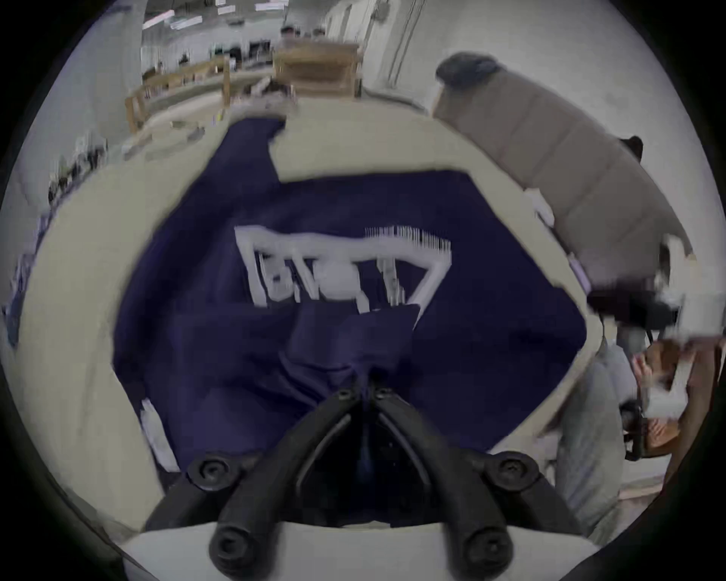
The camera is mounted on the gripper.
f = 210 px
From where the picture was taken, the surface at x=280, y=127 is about 13.7 inches away.
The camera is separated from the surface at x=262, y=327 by 6.4 inches.
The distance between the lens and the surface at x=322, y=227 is 8.6 inches.
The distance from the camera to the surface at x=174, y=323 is 5.6 inches.
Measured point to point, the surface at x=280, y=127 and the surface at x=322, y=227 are 13.2 inches apart.
